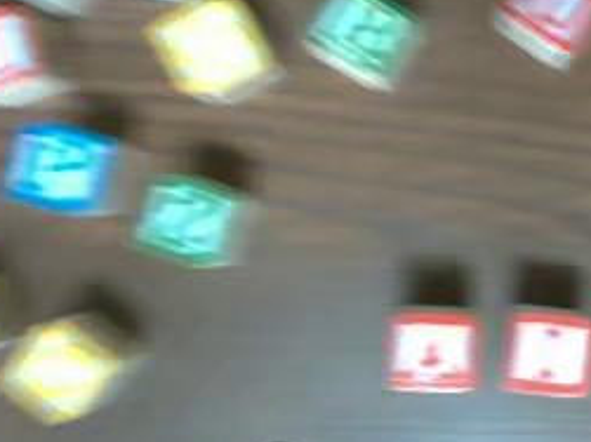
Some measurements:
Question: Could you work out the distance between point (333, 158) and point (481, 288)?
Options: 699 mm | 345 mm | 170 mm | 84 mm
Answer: 84 mm

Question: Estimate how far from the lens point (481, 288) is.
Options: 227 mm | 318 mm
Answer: 318 mm

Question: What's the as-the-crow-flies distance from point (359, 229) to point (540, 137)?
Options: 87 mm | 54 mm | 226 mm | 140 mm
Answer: 87 mm

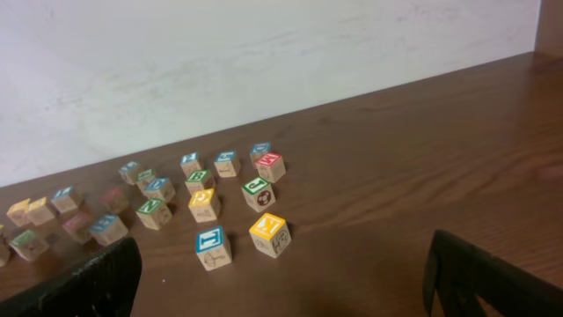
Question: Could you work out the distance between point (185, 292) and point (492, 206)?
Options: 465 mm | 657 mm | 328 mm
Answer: 328 mm

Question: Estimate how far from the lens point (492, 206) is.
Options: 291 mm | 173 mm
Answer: 291 mm

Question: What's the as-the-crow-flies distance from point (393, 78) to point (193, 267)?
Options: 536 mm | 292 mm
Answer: 536 mm

